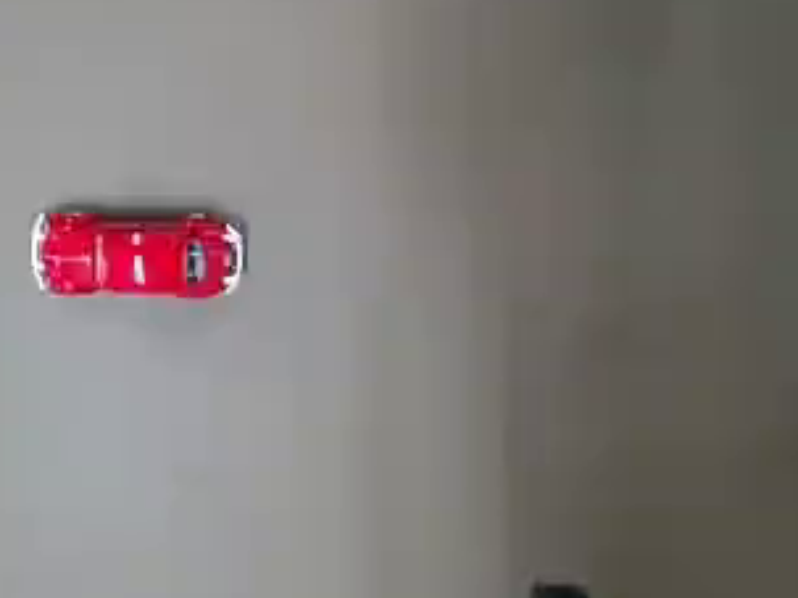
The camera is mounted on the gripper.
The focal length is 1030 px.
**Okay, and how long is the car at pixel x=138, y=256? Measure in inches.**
About 4.6 in.

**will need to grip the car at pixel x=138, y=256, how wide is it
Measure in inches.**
About 1.9 in.

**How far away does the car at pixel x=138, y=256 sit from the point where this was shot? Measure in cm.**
About 55.9 cm.

